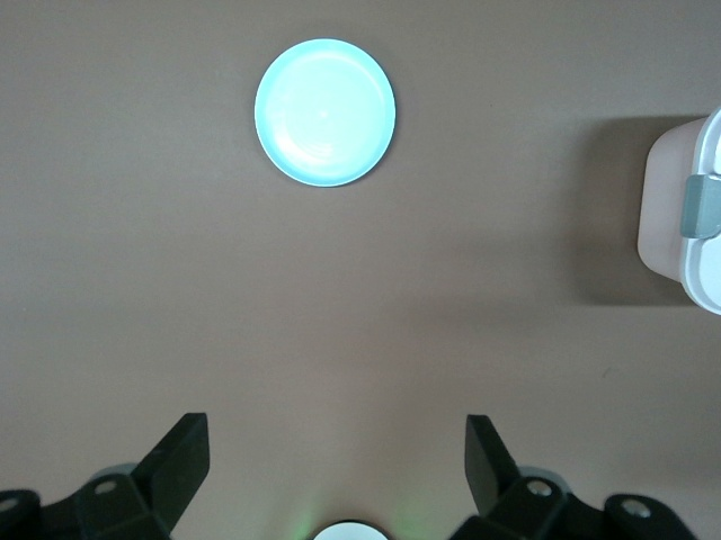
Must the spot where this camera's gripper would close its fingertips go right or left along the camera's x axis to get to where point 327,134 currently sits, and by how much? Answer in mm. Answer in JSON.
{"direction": "left", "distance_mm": 39}

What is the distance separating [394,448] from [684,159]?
1.782 feet

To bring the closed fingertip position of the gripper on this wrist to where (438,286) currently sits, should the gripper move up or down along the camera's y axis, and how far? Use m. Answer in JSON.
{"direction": "up", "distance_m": 0.046}

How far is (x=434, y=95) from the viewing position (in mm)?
577

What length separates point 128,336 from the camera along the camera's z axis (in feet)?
2.16

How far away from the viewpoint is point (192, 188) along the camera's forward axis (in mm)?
612

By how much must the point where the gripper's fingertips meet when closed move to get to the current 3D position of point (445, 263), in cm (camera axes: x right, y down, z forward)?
(12.6, -7.8, 45.6)

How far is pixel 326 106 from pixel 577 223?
0.38 meters

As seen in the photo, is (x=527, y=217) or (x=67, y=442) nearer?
(x=527, y=217)

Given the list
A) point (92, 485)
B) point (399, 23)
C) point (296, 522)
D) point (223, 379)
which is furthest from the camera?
point (296, 522)

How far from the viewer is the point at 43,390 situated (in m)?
0.68

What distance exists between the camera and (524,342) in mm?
639

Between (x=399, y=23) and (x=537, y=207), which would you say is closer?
(x=399, y=23)

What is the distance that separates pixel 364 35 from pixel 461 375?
0.49 meters

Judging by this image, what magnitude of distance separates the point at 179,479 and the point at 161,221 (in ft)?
1.85

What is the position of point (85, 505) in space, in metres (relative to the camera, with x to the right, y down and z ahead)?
(-0.063, 0.052, 0.098)

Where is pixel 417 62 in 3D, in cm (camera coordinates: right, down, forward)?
(7.0, -27.9, 57.0)

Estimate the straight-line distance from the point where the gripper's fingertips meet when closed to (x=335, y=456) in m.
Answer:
0.57

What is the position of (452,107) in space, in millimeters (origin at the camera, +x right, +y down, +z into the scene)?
(117, -223, 579)

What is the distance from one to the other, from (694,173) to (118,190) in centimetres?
71.1

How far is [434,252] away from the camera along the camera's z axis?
2.027 ft

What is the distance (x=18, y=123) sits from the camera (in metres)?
0.60

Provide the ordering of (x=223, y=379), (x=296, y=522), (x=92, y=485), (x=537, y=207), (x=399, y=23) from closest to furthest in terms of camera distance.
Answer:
(x=92, y=485), (x=399, y=23), (x=537, y=207), (x=223, y=379), (x=296, y=522)

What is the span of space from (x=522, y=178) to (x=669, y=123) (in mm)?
203

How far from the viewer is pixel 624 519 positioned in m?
0.09

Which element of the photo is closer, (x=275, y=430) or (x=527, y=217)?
(x=527, y=217)

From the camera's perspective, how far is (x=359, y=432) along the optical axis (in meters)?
0.68
